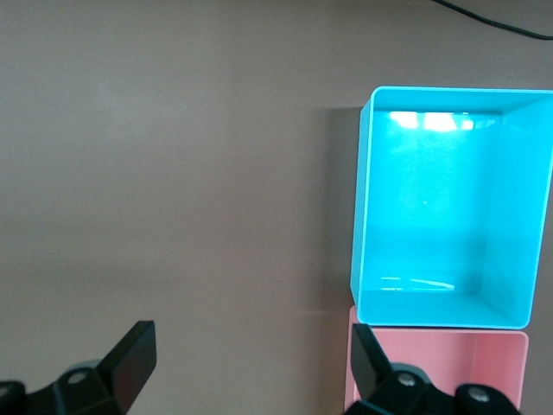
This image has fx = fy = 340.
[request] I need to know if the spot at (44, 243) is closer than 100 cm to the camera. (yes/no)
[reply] yes
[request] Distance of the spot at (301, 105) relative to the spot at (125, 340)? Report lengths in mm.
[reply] 452 mm or so.
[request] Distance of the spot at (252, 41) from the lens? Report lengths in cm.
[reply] About 50.5 cm.
